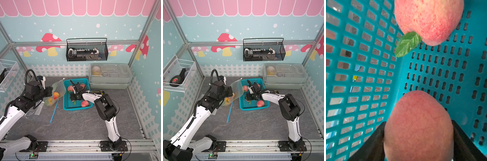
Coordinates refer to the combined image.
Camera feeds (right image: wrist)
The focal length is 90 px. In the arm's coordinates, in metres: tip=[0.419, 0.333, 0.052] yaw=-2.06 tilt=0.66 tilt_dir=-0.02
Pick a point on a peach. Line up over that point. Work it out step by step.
Peach: at (417, 111)
Spot straight below the gripper: (418, 129)
Error right in the image ≈ 0.007 m
Error up in the image ≈ 0.022 m
Image right, in the arm's axes = (cos(yaw), sin(yaw)) = (cos(-2.06), sin(-2.06)) = (-0.470, -0.883)
Image up, in the arm's axes = (-sin(yaw), cos(yaw)) = (0.883, -0.470)
Move = error right × image right + error up × image up = 0.007 × (-0.470, -0.883) + 0.022 × (0.883, -0.470) = (0.016, -0.017) m
New position = tip + move = (0.419, 0.333) + (0.016, -0.017) = (0.435, 0.316) m
Length of the move = √(0.016² + (-0.017)²) = 0.023 m
Lined up before moving (within 0.02 m)? 0.023 ≥ 0.02, so no
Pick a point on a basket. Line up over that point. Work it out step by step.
Basket: at (430, 69)
Spot straight below the gripper: (418, 129)
Error right in the image ≈ 0.006 m
Error up in the image ≈ 0.065 m
Image right, in the arm's axes = (cos(yaw), sin(yaw)) = (cos(-2.06), sin(-2.06)) = (-0.470, -0.883)
Image up, in the arm's axes = (-sin(yaw), cos(yaw)) = (0.883, -0.470)
Move = error right × image right + error up × image up = 0.006 × (-0.470, -0.883) + 0.065 × (0.883, -0.470) = (0.055, -0.036) m
New position = tip + move = (0.419, 0.333) + (0.055, -0.036) = (0.474, 0.297) m
Length of the move = √(0.055² + (-0.036)²) = 0.066 m
Lined up before moving (within 0.02 m)? 0.066 ≥ 0.02, so no
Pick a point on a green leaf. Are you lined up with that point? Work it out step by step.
Green leaf: at (408, 43)
Spot straight below the gripper: (418, 129)
Error right in the image ≈ -0.017 m
Error up in the image ≈ 0.093 m
Image right, in the arm's axes = (cos(yaw), sin(yaw)) = (cos(-2.06), sin(-2.06)) = (-0.470, -0.883)
Image up, in the arm's axes = (-sin(yaw), cos(yaw)) = (0.883, -0.470)
Move = error right × image right + error up × image up = -0.017 × (-0.470, -0.883) + 0.093 × (0.883, -0.470) = (0.090, -0.029) m
New position = tip + move = (0.419, 0.333) + (0.090, -0.029) = (0.509, 0.304) m
Length of the move = √(0.090² + (-0.029)²) = 0.095 m
Lined up (within 0.02 m)? 0.095 ≥ 0.02, so no
